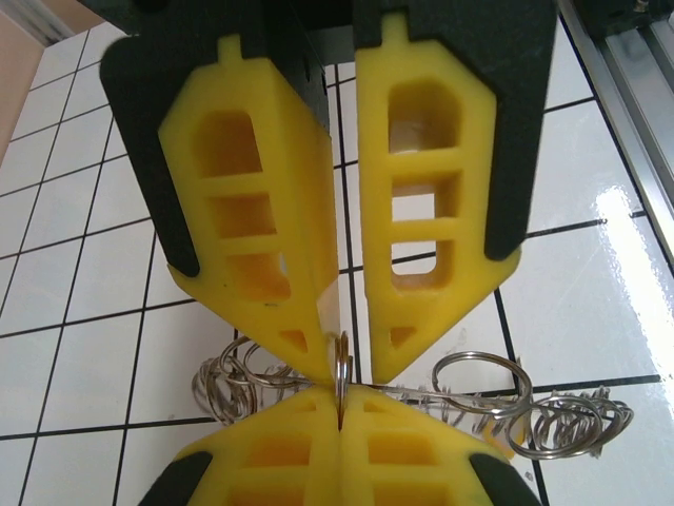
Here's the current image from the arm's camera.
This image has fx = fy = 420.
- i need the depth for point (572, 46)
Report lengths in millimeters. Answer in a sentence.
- The depth of point (572, 46) is 331 mm.
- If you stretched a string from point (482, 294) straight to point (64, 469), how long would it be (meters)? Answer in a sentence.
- distance from point (482, 294) to point (64, 469) is roughly 0.403 m
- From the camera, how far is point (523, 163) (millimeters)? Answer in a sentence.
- The distance between the lens and point (523, 163) is 62 mm.
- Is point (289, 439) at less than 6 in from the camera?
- yes
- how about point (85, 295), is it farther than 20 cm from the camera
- yes
